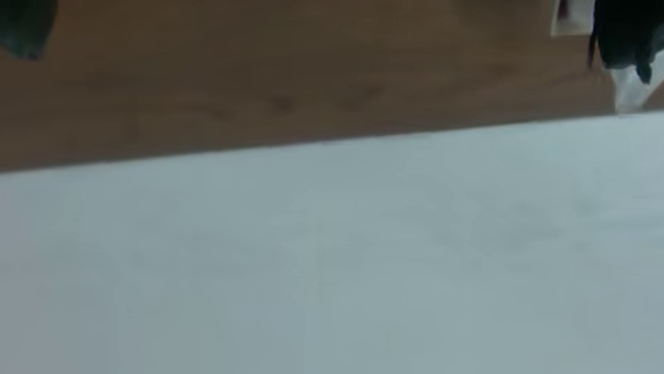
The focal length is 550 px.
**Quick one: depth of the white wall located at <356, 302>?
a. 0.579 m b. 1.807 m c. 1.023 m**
a. 0.579 m

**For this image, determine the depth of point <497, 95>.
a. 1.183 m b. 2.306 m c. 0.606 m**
c. 0.606 m

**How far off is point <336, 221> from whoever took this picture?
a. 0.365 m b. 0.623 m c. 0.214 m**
b. 0.623 m

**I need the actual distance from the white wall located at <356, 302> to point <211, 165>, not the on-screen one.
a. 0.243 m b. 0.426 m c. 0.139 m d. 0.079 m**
a. 0.243 m

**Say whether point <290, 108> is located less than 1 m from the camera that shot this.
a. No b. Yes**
b. Yes

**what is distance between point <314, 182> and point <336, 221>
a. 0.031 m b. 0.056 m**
b. 0.056 m

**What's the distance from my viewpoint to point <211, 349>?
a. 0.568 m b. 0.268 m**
a. 0.568 m

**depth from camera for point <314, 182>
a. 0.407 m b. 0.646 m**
b. 0.646 m

